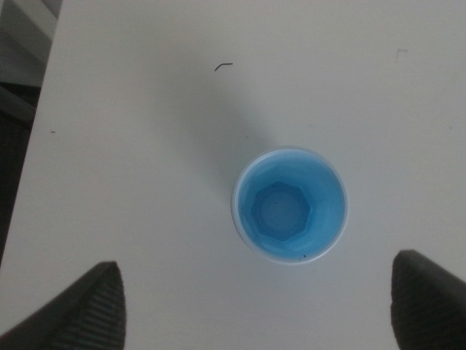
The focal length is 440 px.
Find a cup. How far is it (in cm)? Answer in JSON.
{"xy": [288, 205], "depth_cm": 34.8}
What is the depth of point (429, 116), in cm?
36.3
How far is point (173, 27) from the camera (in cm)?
38.0
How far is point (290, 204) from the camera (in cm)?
34.8
